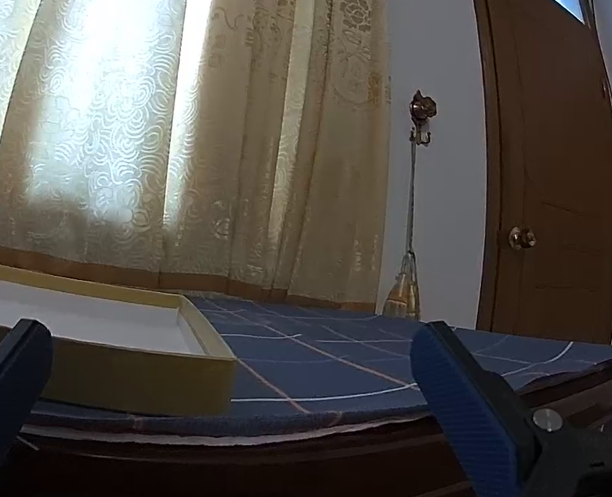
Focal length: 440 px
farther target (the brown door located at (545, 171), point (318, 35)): the brown door located at (545, 171)
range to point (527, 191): 112 centimeters
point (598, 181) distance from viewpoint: 131 centimeters
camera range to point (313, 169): 78 centimeters
